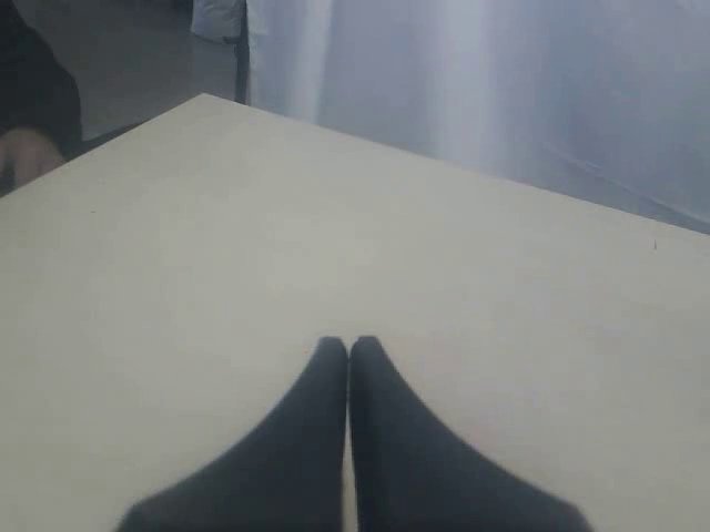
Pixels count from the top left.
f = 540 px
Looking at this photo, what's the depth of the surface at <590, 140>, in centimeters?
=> around 73.1 cm
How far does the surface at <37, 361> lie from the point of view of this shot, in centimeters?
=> around 31.4 cm
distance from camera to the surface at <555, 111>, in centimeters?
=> around 73.1 cm
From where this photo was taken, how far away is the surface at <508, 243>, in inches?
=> around 21.2 in
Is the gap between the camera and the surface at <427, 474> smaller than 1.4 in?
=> no
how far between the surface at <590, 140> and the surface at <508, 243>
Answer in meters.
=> around 0.287 m
